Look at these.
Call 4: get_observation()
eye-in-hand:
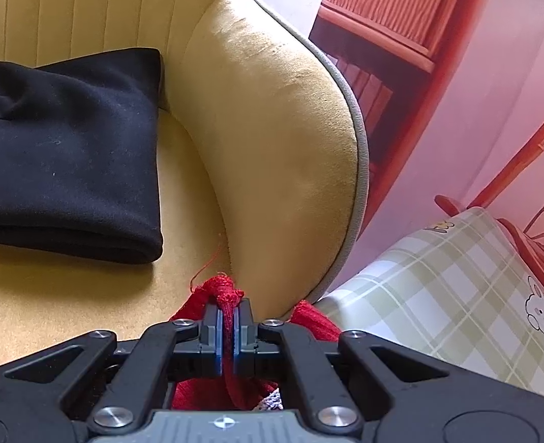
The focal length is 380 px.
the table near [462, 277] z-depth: 0.317 m
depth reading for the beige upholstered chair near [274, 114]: 0.284 m
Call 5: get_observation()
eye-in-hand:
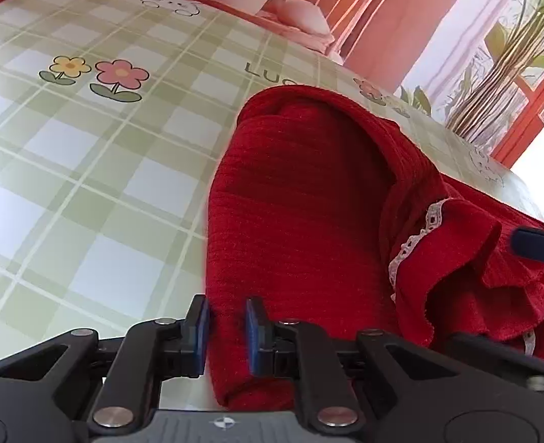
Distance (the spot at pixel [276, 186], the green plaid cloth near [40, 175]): 0.128 m
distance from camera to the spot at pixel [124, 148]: 0.212 m
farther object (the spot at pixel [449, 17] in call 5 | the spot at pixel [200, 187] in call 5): the spot at pixel [449, 17] in call 5
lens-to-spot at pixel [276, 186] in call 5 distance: 0.213 m
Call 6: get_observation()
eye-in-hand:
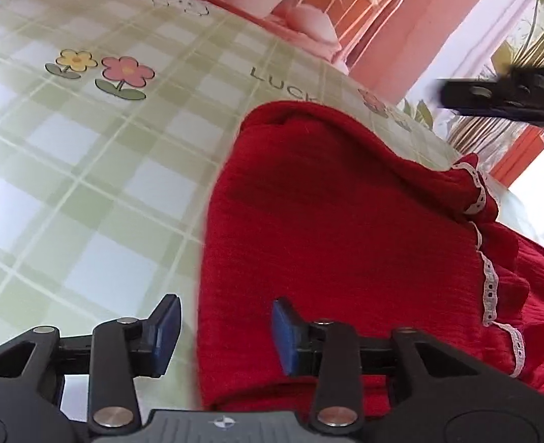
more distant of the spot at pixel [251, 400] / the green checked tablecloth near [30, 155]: the green checked tablecloth near [30, 155]
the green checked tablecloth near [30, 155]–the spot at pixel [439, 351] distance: 0.205 m
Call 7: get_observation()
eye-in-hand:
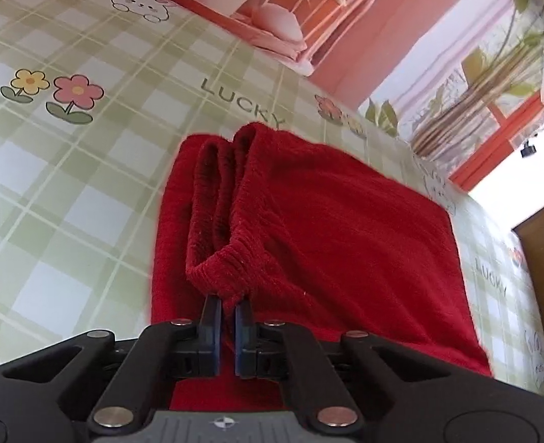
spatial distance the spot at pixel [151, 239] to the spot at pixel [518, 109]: 0.717 m
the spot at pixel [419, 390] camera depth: 0.068 m
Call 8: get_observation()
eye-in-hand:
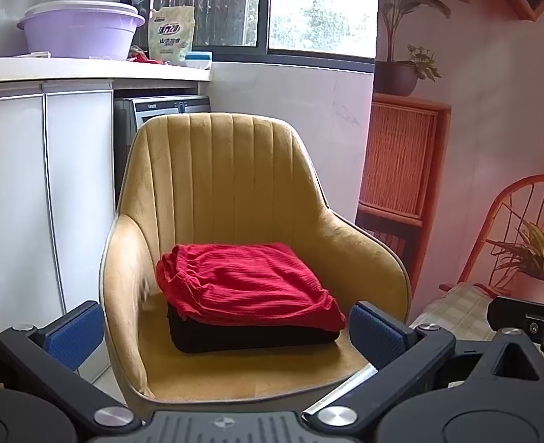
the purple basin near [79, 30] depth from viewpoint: 1.137 m
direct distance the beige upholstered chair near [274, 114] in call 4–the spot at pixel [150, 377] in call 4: 0.240 m
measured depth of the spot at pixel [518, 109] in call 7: 0.620 m
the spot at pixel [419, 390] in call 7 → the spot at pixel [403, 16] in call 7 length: 0.585 m
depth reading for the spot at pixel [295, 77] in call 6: 0.383 m
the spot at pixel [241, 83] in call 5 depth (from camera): 0.320 m
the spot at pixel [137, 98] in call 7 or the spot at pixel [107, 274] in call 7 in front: the spot at pixel [107, 274] in call 7
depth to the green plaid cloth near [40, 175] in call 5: 0.176 m
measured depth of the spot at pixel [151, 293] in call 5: 0.166 m
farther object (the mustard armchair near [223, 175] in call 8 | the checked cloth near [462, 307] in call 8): the mustard armchair
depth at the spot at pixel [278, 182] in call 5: 0.214 m
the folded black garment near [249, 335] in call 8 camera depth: 0.645 m
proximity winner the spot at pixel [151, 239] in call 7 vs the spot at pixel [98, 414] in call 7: the spot at pixel [98, 414] in call 7
